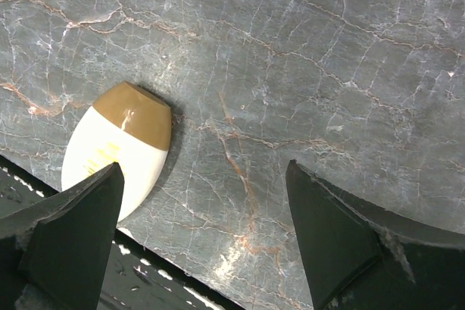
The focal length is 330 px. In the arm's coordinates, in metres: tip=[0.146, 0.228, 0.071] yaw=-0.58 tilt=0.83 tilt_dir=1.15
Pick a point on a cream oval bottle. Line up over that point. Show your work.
Cream oval bottle: at (123, 129)
Going straight down, the gripper lands at: (221, 152)
Error right in the picture: about -0.056 m
Error up in the picture: about 0.016 m
Picture right, in the arm's axes = (cos(yaw), sin(yaw)) = (cos(-0.58), sin(-0.58)) = (0.836, -0.548)
Picture up, in the arm's axes = (-sin(yaw), cos(yaw)) = (0.548, 0.836)
Move = error right * picture right + error up * picture up = -0.056 * (0.836, -0.548) + 0.016 * (0.548, 0.836) = (-0.038, 0.044) m
New position = tip + move = (0.146, 0.228) + (-0.038, 0.044) = (0.108, 0.272) m
Distance to move = sqrt((-0.038)^2 + 0.044^2) = 0.058 m
Lined up before the move (within 0.02 m)? 0.058 >= 0.02, so no
